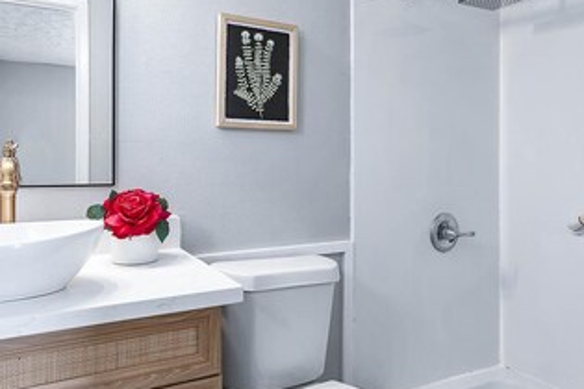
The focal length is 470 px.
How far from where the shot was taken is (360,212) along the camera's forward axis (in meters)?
1.87

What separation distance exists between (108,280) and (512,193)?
1.84 metres

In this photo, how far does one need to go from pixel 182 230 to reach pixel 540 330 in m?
1.62

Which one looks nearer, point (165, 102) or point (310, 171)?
point (165, 102)

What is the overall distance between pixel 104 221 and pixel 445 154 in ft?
4.77

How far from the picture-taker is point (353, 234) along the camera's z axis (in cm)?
186

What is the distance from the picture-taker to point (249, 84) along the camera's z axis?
159 cm

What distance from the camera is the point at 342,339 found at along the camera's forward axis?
1.87 meters

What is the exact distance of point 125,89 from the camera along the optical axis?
1.39 metres

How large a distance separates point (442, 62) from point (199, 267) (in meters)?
1.42

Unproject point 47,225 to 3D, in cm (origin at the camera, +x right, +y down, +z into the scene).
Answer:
(-63, 7, 118)

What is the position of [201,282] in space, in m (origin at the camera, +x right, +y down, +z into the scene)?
(-0.21, 0.19, 1.06)

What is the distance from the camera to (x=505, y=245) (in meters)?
2.27

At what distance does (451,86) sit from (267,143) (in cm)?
92

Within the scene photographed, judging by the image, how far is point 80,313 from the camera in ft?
2.84

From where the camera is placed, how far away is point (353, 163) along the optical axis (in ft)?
6.05

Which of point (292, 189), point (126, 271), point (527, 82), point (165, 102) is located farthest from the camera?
point (527, 82)

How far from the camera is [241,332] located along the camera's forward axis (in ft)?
4.56

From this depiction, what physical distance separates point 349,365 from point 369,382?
0.13m

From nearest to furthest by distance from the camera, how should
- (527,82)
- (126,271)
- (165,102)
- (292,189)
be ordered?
1. (126,271)
2. (165,102)
3. (292,189)
4. (527,82)

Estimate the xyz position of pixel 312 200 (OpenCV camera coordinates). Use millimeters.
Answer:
(70, 18, 1768)

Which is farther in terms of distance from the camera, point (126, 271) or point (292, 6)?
point (292, 6)

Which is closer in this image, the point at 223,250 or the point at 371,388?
the point at 223,250
